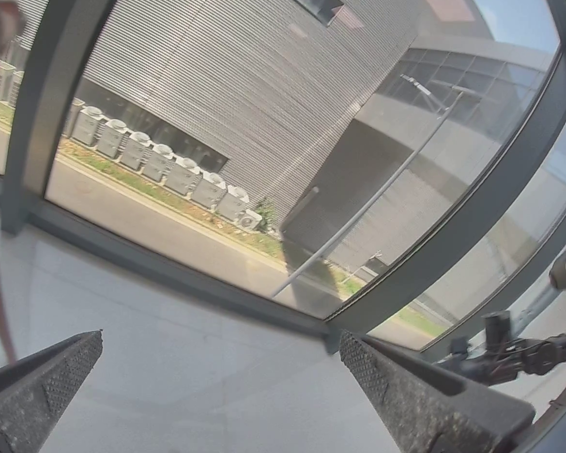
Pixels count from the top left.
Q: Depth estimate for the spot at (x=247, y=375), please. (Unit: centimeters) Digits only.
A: 76.2
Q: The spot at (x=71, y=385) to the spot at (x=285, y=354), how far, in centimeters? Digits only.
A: 100.5
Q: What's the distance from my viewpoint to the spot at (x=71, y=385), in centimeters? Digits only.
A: 5.5
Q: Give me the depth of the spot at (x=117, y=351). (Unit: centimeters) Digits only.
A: 50.8
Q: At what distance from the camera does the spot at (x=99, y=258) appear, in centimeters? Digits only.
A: 62.4
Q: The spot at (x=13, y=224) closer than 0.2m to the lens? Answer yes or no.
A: No
